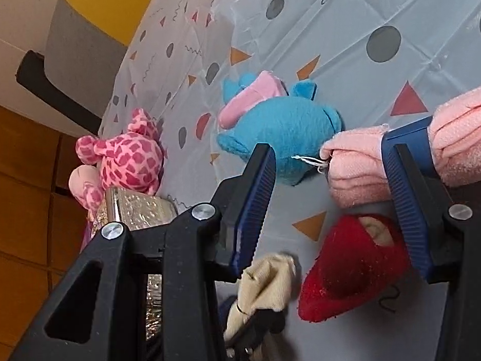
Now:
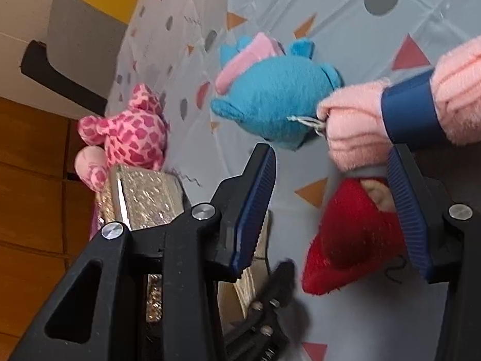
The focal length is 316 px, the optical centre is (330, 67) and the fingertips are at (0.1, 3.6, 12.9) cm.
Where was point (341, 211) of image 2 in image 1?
[339, 244]
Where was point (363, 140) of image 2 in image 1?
[363, 181]
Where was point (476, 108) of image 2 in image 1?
[469, 155]
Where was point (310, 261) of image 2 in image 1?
[306, 290]
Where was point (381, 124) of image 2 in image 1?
[381, 166]
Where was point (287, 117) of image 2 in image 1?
[290, 156]
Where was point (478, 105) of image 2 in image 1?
[471, 152]
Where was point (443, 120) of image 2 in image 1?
[438, 165]
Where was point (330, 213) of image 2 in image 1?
[328, 245]
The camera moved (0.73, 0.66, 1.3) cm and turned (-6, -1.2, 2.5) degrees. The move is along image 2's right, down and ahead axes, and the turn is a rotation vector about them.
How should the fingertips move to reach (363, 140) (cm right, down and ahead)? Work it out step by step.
Match in image 1: (363, 181)
Lens distortion: too large to triangulate
Estimated depth: about 15.5 cm
Right of the camera = (x - centre x) * depth / focal length = (363 - 330) * 15.5 / 316 = 1.6 cm
Down from the camera = (y - centre y) * depth / focal length = (140 - 67) * 15.5 / 316 = 3.6 cm
From the fingertips = (right, down, depth) - fingertips = (1.6, 3.6, 15.5) - (0.1, 3.6, 12.9) = (1.5, 0.0, 2.6) cm
Is that point where the fingertips would close? no
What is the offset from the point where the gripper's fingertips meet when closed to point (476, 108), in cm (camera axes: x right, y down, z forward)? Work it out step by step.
Match in image 1: (469, 155)
Lens distortion: too large to triangulate
Estimated depth: about 12.0 cm
Right of the camera: about 6.0 cm
Down from the camera: about 1.7 cm
From the fingertips = (right, down, depth) - fingertips = (6.0, 1.7, 12.0) - (0.1, 3.6, 12.9) = (5.9, -1.9, -0.9) cm
Is that point where the fingertips would close? no
